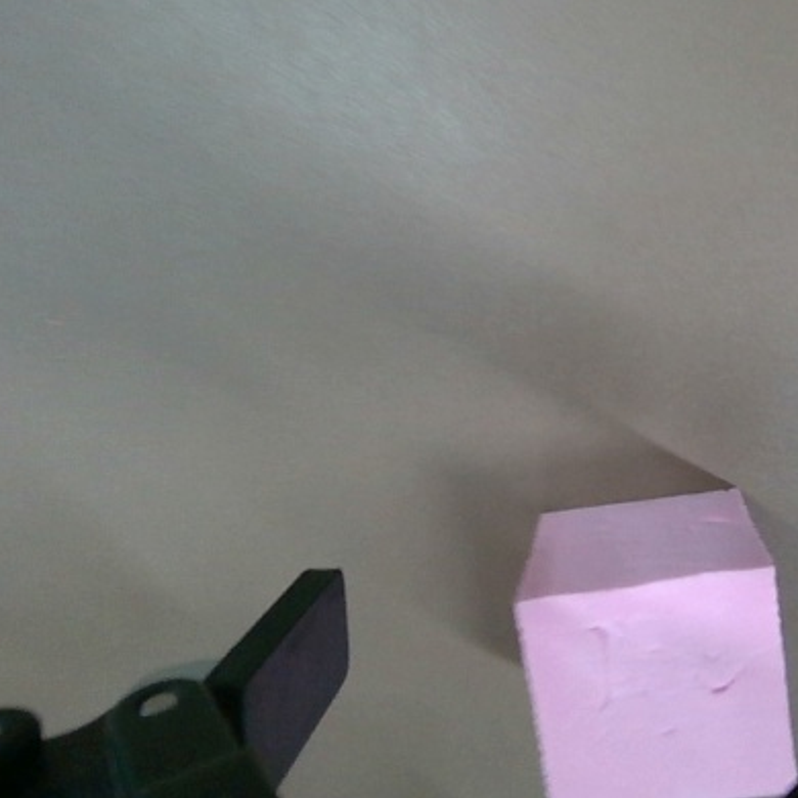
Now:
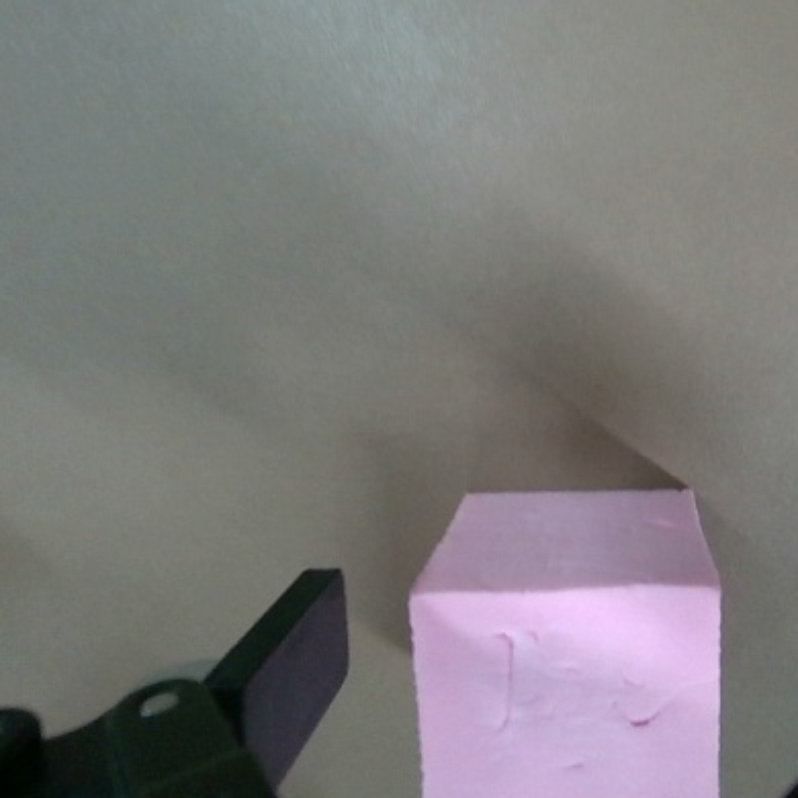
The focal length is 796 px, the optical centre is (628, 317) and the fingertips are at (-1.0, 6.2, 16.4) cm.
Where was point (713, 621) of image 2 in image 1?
[771, 596]
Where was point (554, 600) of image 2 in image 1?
[635, 594]
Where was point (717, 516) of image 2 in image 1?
[763, 508]
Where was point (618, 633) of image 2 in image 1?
[692, 615]
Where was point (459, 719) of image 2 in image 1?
[568, 702]
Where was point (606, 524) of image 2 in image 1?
[668, 526]
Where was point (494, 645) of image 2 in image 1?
[589, 637]
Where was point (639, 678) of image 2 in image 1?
[714, 651]
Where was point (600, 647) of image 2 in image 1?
[679, 629]
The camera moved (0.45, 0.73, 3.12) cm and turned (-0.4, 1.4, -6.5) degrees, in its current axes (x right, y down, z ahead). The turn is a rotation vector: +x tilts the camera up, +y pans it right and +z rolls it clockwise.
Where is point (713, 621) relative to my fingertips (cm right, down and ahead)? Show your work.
Match in image 1: (771, 596)
Lens distortion: small
Without the rotation = (771, 596) rotated by (0.4, -1.4, 6.5) degrees = (719, 602)
Parallax in y = 602 - 621 = -19 px
Pixels from centre = 602 - 317 = 285 px
Depth = (focal length · move down - pixels from centre · move ahead) / parallax = (796 · 0.73 - 285 · 3.12) / (-19) = (581.08 - 889.2) / (-19) = -308.12 / (-19) = 16.2 cm
Right of the camera = (x - centre x) · depth / focal length = (713 - 628) · 16.2 / 796 = 1.7 cm
Down from the camera = (y - centre y) · depth / focal length = (621 - 317) · 16.2 / 796 = 6.2 cm
Offset = (right, down, depth) - fingertips = (1.7, 6.2, 16.2) - (-1.0, 6.2, 16.4) = (2.7, 0.0, -0.2) cm
Between the fingers? maybe
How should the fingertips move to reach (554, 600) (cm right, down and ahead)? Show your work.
Match in image 1: (635, 594)
Lens distortion: small
Without the rotation = (635, 594) rotated by (0.4, -1.4, 6.5) degrees = (585, 586)
Parallax in x = 585 - 554 = 31 px
Pixels from centre = 585 - 628 = -43 px
Depth = (focal length · move right - pixels from centre · move ahead) / parallax = (796 · 0.45 - (-43) · 3.12) / 31 = (358.2 - (-134.16)) / 31 = 492.36 / 31 = 15.9 cm
Right of the camera = (x - centre x) · depth / focal length = (554 - 628) · 15.9 / 796 = -1.5 cm
Down from the camera = (y - centre y) · depth / focal length = (600 - 317) · 15.9 / 796 = 5.7 cm
Offset = (right, down, depth) - fingertips = (-1.5, 5.7, 15.9) - (-1.0, 6.2, 16.4) = (-0.5, -0.5, -0.5) cm
Between the fingers? yes
